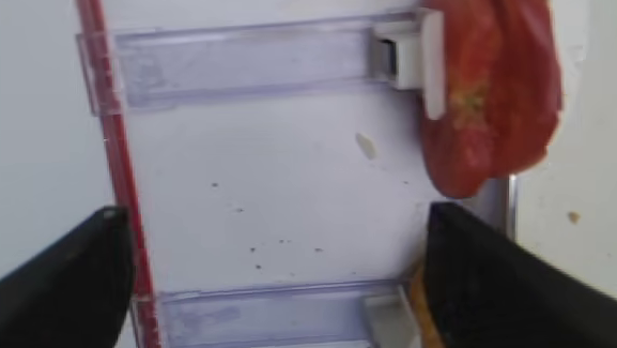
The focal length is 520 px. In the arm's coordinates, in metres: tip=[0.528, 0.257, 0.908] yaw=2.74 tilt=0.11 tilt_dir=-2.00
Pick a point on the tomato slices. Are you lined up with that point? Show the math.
Tomato slices: pixel (489, 82)
Where the gripper would land: (274, 106)
Gap right in the image ≈ 0.078 m
Gap up in the image ≈ 0.022 m
Image right, in the arm's axes = (cos(yaw), sin(yaw)) = (cos(2.74), sin(2.74)) = (-0.920, 0.391)
Image up, in the arm's axes = (-sin(yaw), cos(yaw)) = (-0.391, -0.920)
Move = gap right × image right + gap up × image up = 0.078 × (-0.920, 0.391) + 0.022 × (-0.391, -0.920) = (-0.080, 0.010) m
New position = tip + move = (0.528, 0.257) + (-0.080, 0.010) = (0.448, 0.267) m
Length of the move = √((-0.080)² + 0.010²) = 0.081 m
Lined up (within 0.02 m)? 0.081 ≥ 0.02, so no
